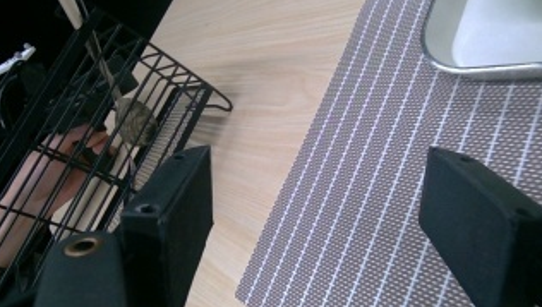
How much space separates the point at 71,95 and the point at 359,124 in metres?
0.38

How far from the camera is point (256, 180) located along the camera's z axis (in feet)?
0.85

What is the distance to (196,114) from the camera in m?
0.30

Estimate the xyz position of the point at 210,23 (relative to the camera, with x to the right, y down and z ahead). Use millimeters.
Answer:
(-78, -168, 478)

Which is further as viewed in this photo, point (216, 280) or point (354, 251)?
point (216, 280)

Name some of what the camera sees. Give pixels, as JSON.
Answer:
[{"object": "basket", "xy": [72, 151]}]

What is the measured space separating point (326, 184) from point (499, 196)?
0.14 meters

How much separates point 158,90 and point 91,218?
18.3 cm

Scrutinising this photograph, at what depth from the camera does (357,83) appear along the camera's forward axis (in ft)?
0.75

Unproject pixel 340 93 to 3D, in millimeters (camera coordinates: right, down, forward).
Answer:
(45, -39, 237)

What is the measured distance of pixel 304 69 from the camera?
0.28m

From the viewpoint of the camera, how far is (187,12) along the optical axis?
1.878ft

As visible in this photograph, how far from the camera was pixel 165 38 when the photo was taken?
23.47 inches

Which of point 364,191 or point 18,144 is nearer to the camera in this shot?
point 364,191

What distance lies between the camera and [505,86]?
0.527 feet

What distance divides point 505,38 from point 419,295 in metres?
0.12

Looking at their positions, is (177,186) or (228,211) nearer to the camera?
(177,186)

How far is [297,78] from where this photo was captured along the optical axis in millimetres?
280
